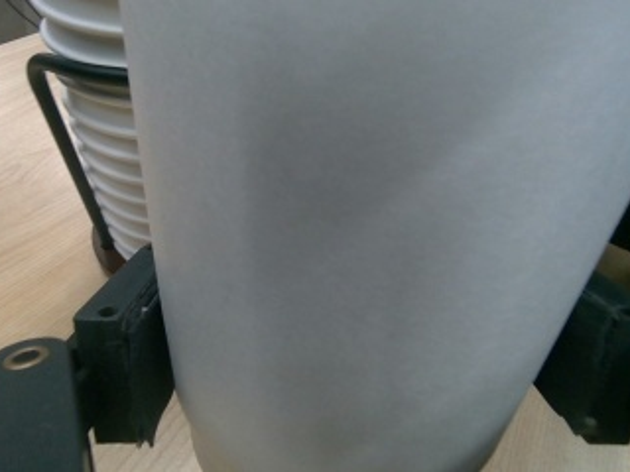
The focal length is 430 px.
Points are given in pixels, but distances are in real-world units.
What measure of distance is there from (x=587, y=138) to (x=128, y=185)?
0.186 m

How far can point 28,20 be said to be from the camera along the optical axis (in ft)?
4.403

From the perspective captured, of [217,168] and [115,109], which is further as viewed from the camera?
[115,109]

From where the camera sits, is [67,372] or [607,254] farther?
[607,254]

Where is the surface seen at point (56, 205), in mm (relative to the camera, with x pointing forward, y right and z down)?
(275, -172, -20)

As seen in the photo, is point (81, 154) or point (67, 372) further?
point (81, 154)

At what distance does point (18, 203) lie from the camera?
0.273 m

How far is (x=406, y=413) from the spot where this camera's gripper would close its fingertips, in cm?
5.7

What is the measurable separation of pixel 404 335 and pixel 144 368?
0.045 m

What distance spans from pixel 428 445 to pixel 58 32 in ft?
0.577

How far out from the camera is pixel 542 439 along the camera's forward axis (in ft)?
0.665

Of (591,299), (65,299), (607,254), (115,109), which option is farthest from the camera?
(607,254)

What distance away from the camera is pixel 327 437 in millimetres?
62

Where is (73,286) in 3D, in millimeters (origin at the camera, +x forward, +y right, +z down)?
(233, -136, 28)

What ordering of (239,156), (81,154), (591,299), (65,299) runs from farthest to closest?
(65,299)
(81,154)
(591,299)
(239,156)

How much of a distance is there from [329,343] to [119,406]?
1.57 inches

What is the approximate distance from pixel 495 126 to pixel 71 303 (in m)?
0.242

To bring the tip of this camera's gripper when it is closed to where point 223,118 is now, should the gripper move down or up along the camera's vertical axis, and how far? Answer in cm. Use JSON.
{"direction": "up", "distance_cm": 2.0}

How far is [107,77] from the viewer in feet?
0.487

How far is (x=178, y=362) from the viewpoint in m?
0.072

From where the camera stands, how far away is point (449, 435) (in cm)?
6.4

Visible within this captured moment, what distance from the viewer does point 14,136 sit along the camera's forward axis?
32.2cm

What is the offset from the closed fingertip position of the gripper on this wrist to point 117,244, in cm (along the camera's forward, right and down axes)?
(11.8, -11.4, -0.3)

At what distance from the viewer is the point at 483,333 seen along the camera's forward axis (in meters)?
0.054

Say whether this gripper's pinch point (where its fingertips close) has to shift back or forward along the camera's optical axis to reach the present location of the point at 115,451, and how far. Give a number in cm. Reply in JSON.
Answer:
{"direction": "forward", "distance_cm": 6.5}

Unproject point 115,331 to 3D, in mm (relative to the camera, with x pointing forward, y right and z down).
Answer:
(65, -31, 15)
